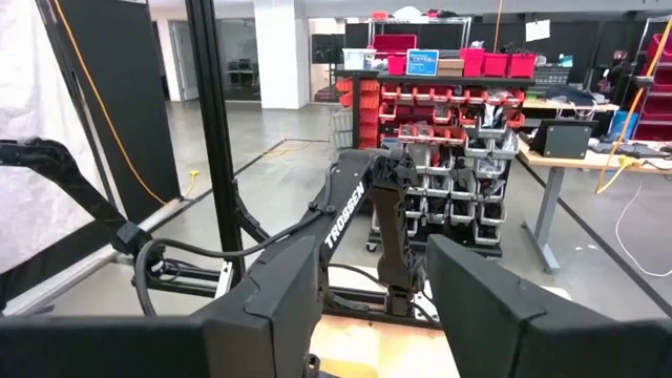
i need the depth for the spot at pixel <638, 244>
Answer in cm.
Looks like 258.8cm.
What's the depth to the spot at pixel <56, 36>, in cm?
Close to 208.8cm.
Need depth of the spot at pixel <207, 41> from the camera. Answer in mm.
573mm.
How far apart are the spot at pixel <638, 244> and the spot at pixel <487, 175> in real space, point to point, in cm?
150.3cm
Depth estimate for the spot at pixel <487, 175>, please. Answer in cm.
The depth is 217.0cm.
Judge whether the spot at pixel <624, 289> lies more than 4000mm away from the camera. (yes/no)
no
